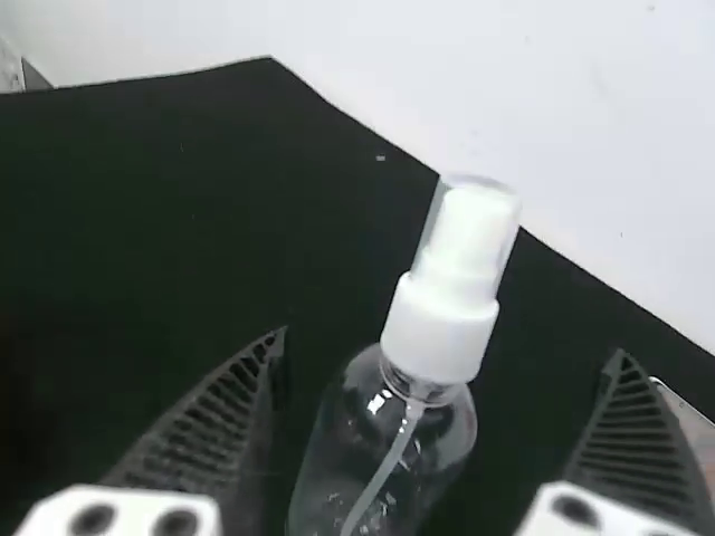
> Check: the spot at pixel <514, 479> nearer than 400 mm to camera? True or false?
true
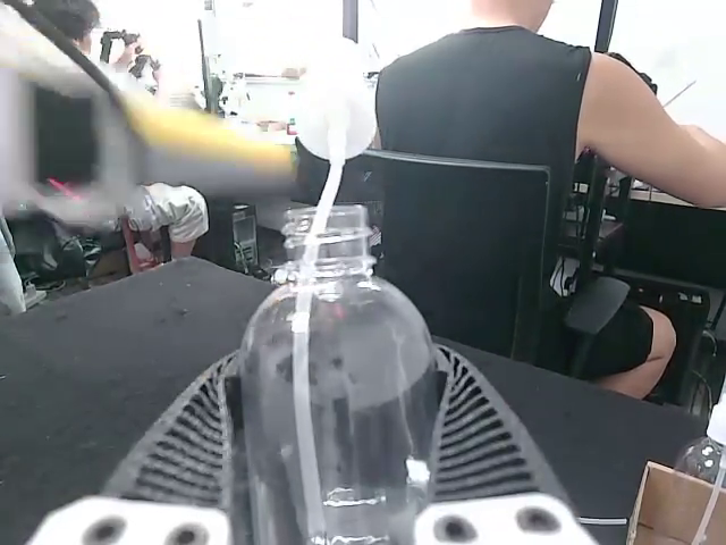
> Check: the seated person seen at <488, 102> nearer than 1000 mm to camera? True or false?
true
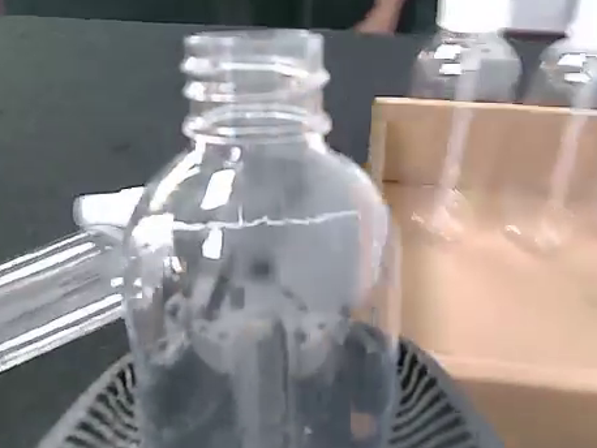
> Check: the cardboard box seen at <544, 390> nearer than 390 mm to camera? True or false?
true
